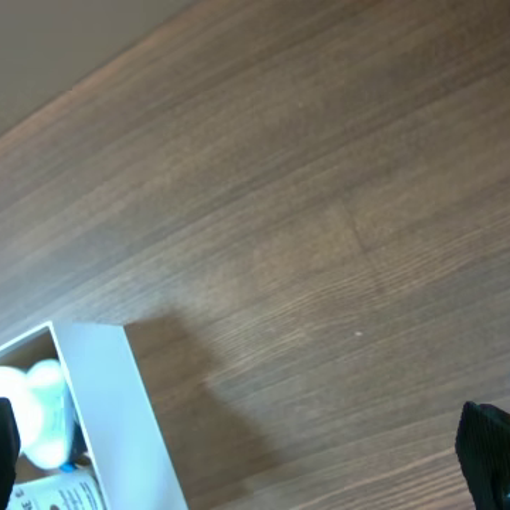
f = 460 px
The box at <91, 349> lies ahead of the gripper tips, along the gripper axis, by 0.249 m.
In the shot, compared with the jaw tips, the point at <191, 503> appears lower.
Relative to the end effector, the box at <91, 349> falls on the left.
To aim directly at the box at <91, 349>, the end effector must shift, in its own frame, down.
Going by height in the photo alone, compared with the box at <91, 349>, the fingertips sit lower.
